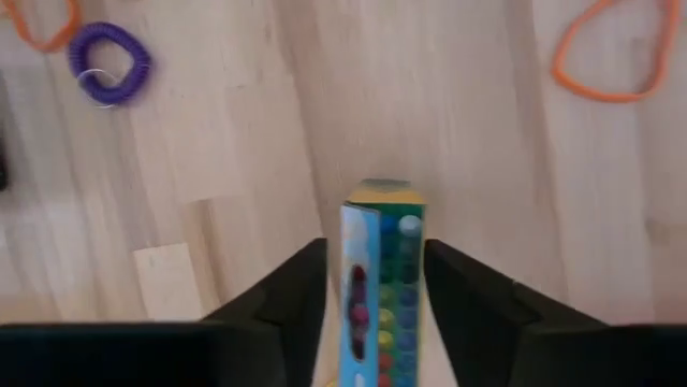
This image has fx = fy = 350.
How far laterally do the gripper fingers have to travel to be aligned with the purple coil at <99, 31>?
left 16.6 cm

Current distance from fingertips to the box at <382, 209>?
approximately 1.5 cm

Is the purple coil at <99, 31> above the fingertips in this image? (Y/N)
Y

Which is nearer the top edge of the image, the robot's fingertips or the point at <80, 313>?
the robot's fingertips

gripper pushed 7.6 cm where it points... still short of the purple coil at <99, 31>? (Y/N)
Y

